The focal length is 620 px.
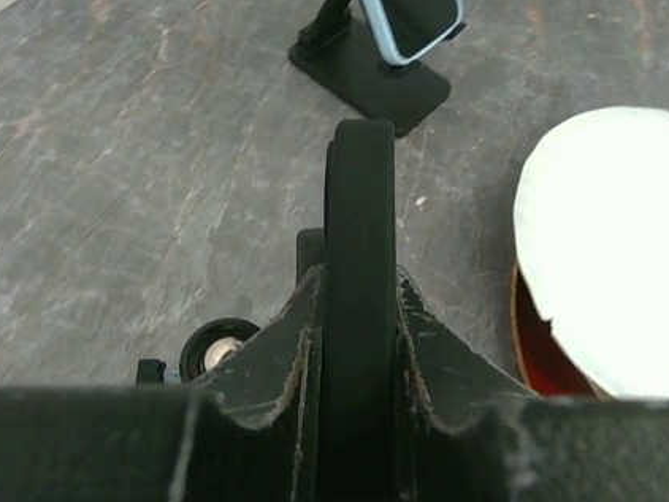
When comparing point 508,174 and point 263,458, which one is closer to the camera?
point 263,458

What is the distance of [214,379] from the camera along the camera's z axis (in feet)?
0.28

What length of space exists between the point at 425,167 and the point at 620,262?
14.4 cm

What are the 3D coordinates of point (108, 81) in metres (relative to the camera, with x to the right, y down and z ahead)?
(-0.163, -0.123, 0.448)

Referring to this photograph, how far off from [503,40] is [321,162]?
20.3cm

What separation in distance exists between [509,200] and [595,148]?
6.9 centimetres

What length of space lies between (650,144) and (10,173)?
41.5 centimetres

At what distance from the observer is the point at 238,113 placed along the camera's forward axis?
0.44 meters

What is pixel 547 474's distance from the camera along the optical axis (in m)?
0.03

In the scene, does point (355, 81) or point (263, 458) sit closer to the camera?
point (263, 458)

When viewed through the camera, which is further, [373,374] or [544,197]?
[544,197]

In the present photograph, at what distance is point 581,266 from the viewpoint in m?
0.36

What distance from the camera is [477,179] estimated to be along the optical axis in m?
0.43

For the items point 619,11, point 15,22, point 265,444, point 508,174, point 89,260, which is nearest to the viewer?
point 265,444

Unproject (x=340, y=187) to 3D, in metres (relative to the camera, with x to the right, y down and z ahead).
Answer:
(0.001, -0.012, 0.113)

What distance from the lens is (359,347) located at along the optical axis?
0.10 meters

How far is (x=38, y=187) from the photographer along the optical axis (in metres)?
0.40

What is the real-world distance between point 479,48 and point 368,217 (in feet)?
1.43

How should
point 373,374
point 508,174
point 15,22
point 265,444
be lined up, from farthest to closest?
point 15,22, point 508,174, point 373,374, point 265,444

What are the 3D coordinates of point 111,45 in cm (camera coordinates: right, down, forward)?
(-16.8, -15.6, 46.5)

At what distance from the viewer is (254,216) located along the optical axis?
40.6 cm

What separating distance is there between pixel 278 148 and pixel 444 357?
35.7cm

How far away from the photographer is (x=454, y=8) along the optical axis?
0.41 metres
